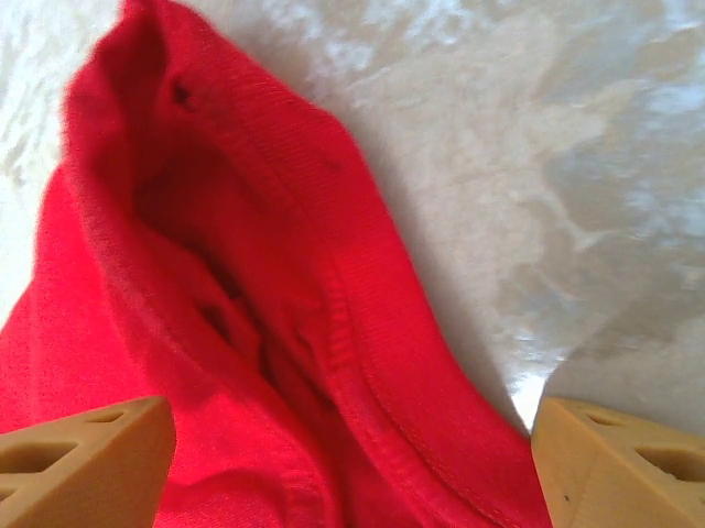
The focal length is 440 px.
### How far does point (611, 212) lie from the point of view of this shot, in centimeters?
Approximately 7.5 centimeters.

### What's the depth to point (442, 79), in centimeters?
Approximately 8.1 centimeters.

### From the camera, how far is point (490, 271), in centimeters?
Approximately 8.7 centimeters.

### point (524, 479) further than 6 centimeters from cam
Yes.

